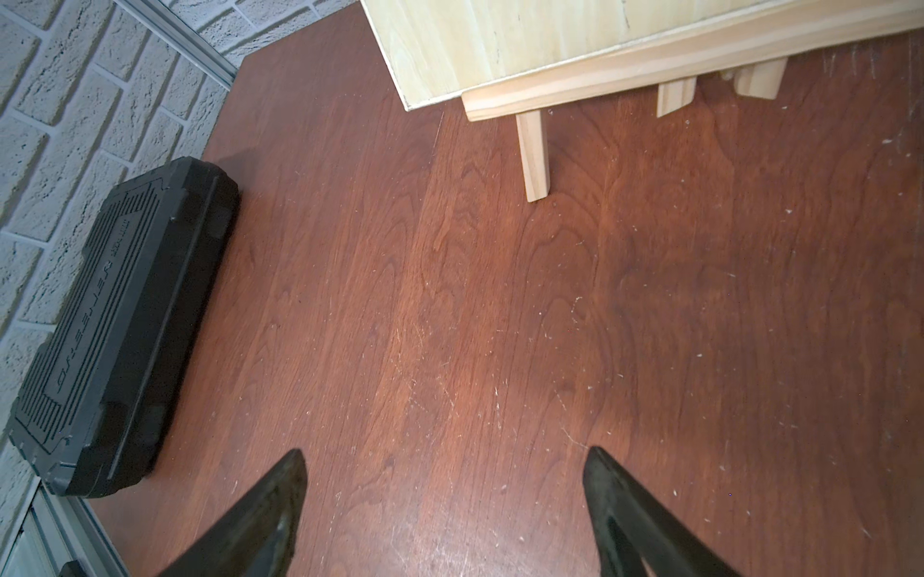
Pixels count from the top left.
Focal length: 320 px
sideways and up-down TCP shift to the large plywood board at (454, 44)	right: 0.001 metres, up: 0.115 metres
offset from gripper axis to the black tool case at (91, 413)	left: 0.363 metres, down: 0.168 metres
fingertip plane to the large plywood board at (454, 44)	0.130 metres
